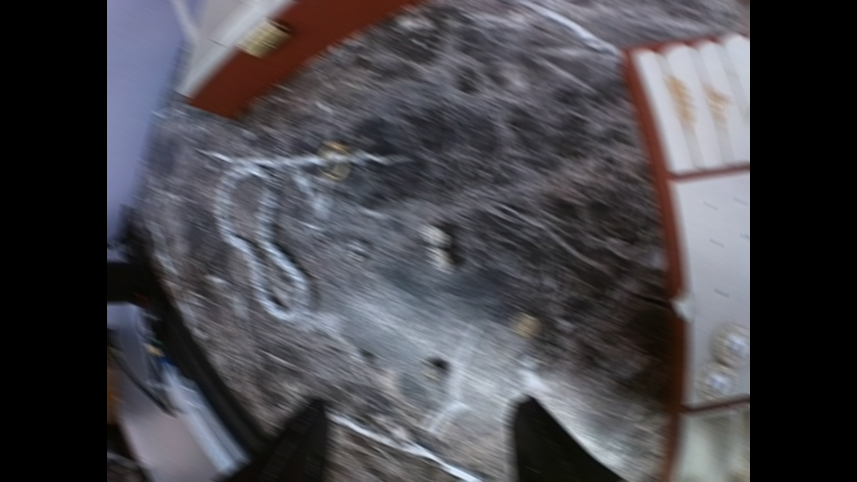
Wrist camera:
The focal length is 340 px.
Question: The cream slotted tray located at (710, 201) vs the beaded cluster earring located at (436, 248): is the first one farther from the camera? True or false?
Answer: false

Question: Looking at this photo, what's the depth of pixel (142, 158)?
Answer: ~48.3 centimetres

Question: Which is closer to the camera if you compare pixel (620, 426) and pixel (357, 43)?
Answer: pixel (620, 426)

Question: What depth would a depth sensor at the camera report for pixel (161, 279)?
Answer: ~36.1 centimetres

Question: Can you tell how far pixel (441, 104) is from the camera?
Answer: ~18.2 centimetres

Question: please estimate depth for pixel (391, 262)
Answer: ~19.0 centimetres

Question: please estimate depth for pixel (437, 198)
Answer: ~17.9 centimetres

